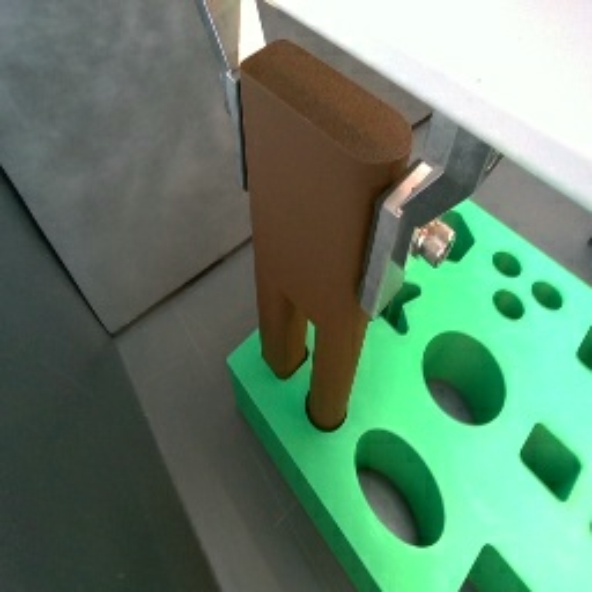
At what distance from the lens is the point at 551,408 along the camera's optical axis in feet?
0.72

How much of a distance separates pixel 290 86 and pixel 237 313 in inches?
8.44

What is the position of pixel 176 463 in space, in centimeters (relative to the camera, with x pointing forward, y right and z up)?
(25.9, -8.1, -8.9)

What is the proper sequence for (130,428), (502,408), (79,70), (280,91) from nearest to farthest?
(280,91)
(502,408)
(130,428)
(79,70)

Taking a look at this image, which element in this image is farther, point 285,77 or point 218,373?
point 218,373

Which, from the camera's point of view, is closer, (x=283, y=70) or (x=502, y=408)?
(x=283, y=70)

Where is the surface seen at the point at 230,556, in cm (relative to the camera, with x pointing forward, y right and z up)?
(23.0, -3.8, -12.4)

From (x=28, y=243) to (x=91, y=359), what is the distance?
77 millimetres

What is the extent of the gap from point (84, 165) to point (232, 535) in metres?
0.24

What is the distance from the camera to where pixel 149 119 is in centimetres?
31.4

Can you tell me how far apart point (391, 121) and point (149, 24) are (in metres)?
0.28

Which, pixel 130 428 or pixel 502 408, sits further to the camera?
pixel 130 428

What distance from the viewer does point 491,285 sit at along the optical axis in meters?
0.27

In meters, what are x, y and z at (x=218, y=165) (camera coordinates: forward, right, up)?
(0.343, -0.067, 0.095)

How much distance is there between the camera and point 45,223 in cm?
28.3

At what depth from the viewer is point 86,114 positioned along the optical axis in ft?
0.96

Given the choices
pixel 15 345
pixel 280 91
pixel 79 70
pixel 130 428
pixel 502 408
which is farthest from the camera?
pixel 79 70

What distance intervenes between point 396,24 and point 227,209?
0.941ft

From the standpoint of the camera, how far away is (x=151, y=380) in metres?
0.29

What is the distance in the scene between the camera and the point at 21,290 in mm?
209

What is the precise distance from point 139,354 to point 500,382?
273 millimetres

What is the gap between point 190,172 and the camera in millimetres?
331

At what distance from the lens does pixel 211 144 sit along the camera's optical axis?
33.9 centimetres
